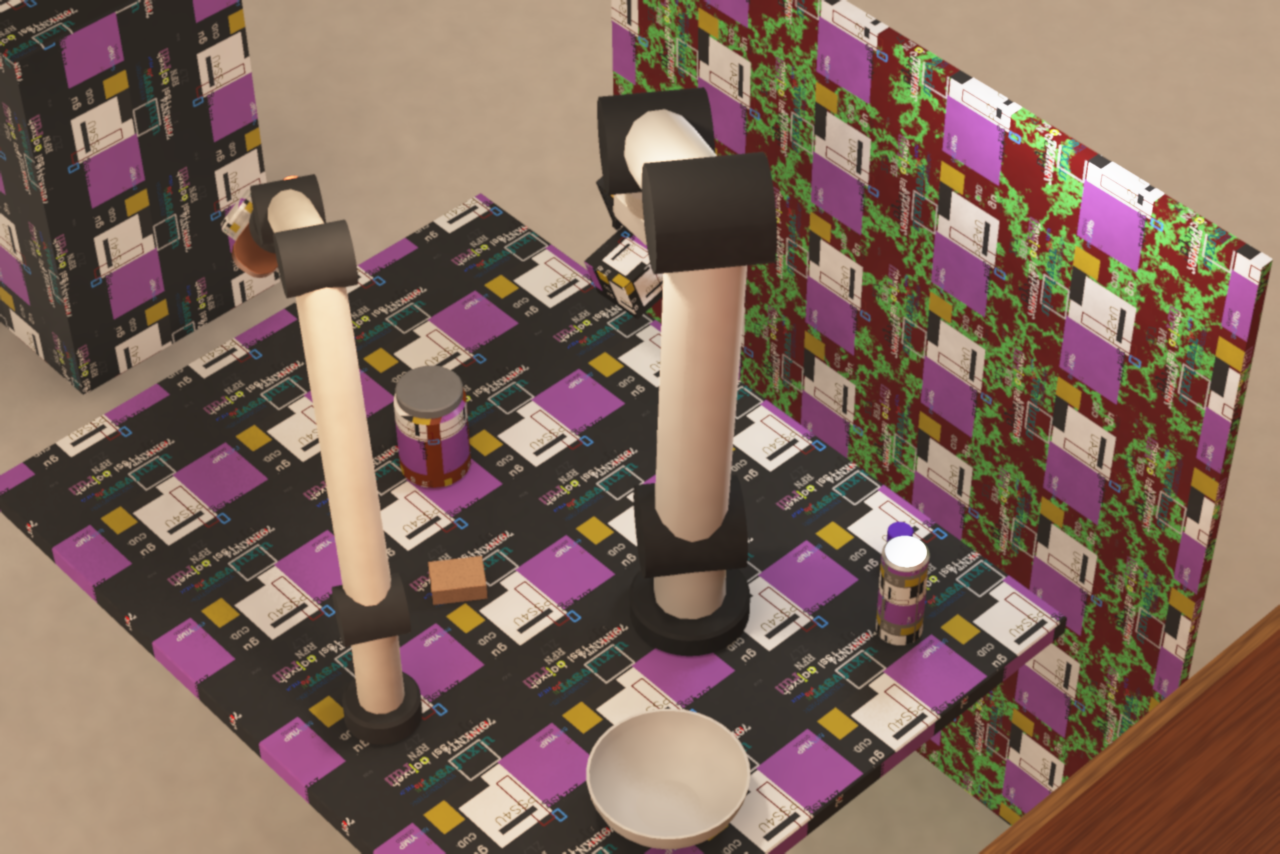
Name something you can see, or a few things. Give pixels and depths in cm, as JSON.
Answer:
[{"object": "can", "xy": [902, 590], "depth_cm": 311.4}, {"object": "jar", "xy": [432, 426], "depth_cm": 328.6}]

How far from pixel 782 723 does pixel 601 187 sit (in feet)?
2.123

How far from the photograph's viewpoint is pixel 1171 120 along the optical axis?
16.985ft

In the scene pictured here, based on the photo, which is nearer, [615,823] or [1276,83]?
[615,823]

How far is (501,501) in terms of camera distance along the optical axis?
3.351 metres

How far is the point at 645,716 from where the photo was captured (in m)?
3.042

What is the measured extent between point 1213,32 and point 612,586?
8.447ft

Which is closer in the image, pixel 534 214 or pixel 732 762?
pixel 732 762

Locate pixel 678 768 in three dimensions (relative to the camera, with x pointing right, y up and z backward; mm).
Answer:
(42, -373, -3055)

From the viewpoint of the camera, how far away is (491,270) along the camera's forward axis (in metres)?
3.644

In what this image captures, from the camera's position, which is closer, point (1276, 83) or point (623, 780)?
point (623, 780)

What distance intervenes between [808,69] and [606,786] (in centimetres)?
99.3

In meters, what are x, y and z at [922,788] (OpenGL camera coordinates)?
(0.413, -0.529, -4.091)

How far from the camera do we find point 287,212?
2.939 metres

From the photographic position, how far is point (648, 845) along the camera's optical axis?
2943 mm

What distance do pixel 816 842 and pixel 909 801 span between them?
15.7 cm

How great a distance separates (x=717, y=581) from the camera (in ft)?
10.327

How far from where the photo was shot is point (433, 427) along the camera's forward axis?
3.288 m
